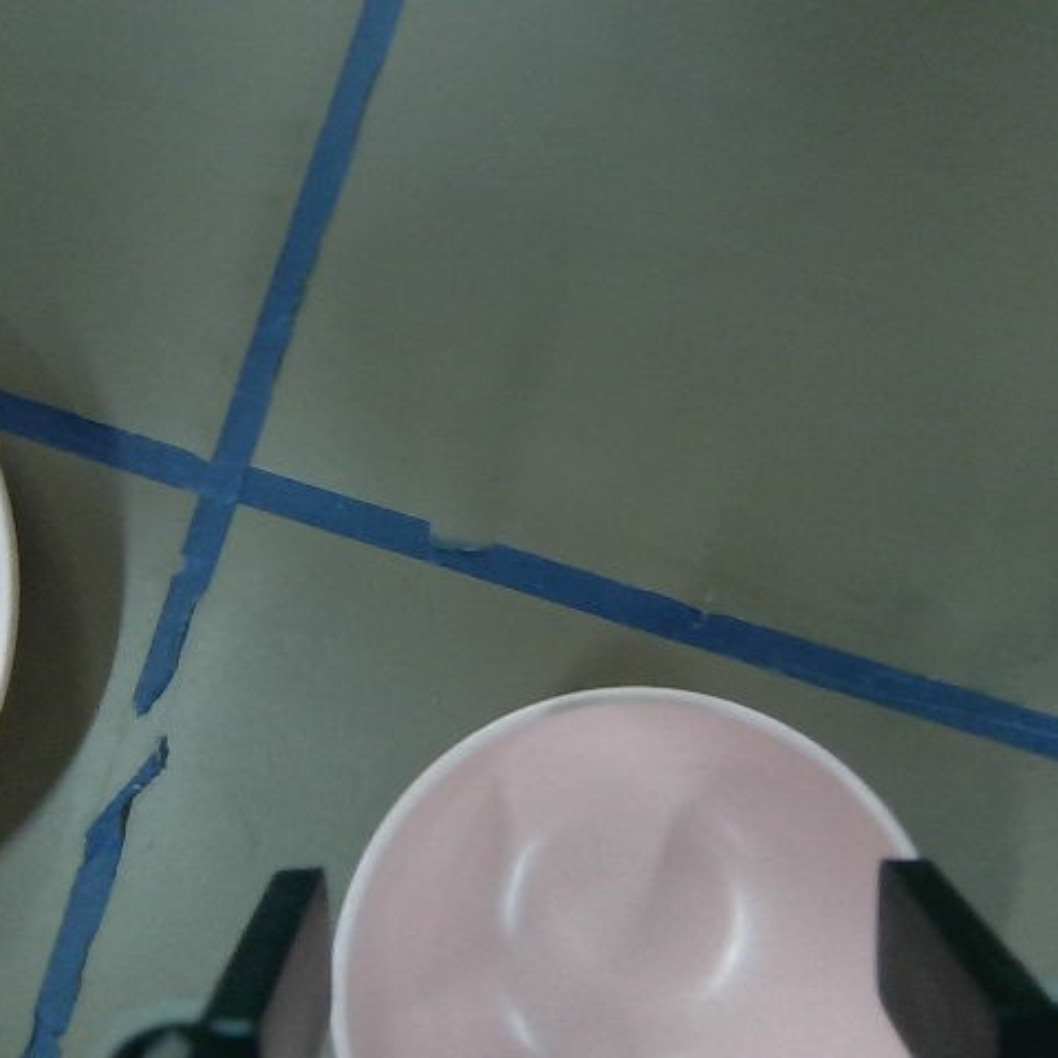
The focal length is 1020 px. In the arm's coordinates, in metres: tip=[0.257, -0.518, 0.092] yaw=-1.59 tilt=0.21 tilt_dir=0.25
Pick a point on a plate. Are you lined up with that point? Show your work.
Plate: pixel (629, 871)
Where the gripper would land: (597, 807)
Offset right in the image ≈ 0.007 m
Offset up in the image ≈ -0.016 m
Image right, in the arm's axes = (cos(yaw), sin(yaw)) = (cos(-1.59), sin(-1.59)) = (-0.019, -1.000)
Image up, in the arm's axes = (-sin(yaw), cos(yaw)) = (1.000, -0.019)
Move = offset right × image right + offset up × image up = 0.007 × (-0.019, -1.000) + (-0.016) × (1.000, -0.019) = (-0.016, -0.007) m
Target = tip + move = (0.257, -0.518) + (-0.016, -0.007) = (0.241, -0.525) m
Length of the move = √((-0.016)² + (-0.007)²) = 0.017 m
Lined up (within 0.02 m)? 0.017 < 0.02, so yes
